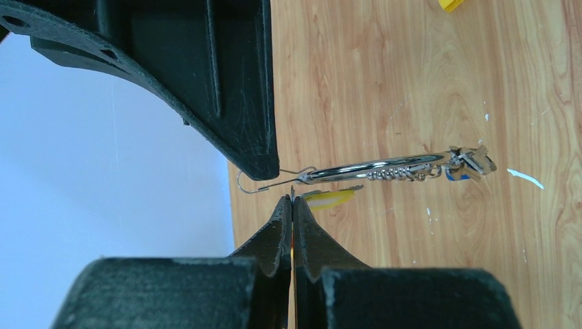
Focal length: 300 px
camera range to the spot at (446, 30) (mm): 338
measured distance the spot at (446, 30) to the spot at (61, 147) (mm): 651
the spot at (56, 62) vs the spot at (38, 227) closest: spot at (56, 62)
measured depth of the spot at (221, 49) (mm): 125
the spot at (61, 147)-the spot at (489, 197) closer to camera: spot at (489, 197)
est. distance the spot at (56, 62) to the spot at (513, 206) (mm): 379
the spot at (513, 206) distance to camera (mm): 298
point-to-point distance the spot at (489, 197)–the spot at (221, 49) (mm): 314
